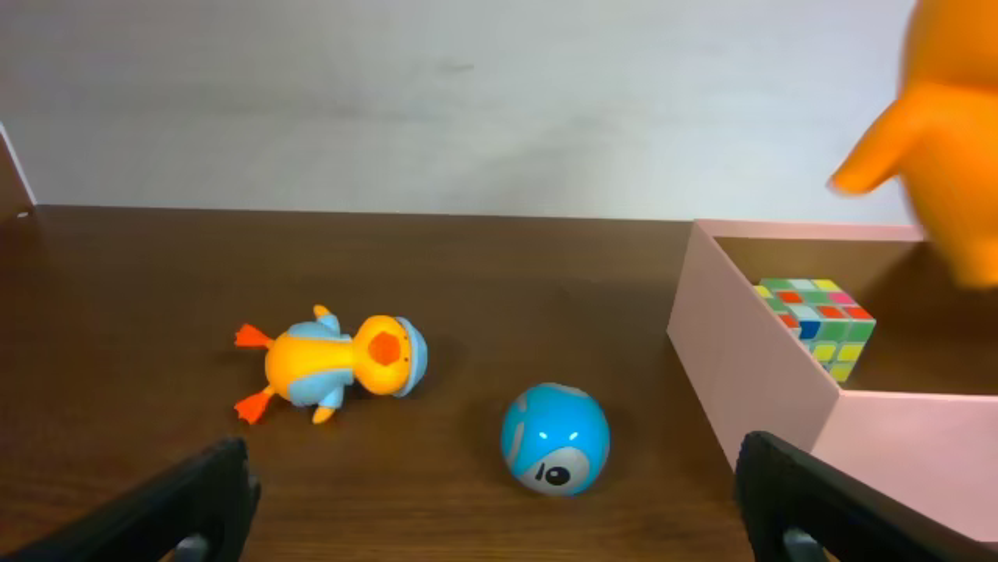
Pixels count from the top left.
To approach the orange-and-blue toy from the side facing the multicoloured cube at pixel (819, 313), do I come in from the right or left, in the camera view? right
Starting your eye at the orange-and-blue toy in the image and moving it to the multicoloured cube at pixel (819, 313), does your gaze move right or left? right
